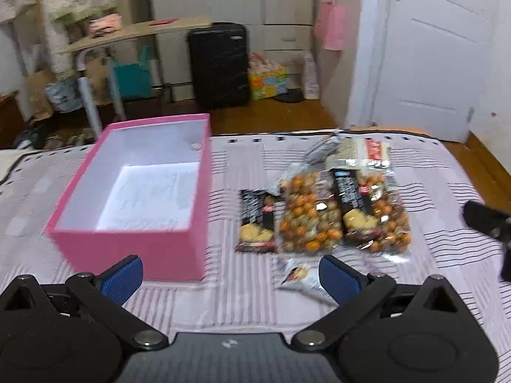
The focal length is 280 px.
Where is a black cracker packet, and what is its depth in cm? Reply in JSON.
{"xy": [256, 230], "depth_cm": 41.3}
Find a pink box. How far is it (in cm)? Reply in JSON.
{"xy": [137, 196], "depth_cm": 50.9}
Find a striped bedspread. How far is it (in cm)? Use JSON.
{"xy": [5, 244], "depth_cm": 41.6}
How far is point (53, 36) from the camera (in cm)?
104.1
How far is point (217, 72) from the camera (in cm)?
155.0
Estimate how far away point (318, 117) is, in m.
1.617
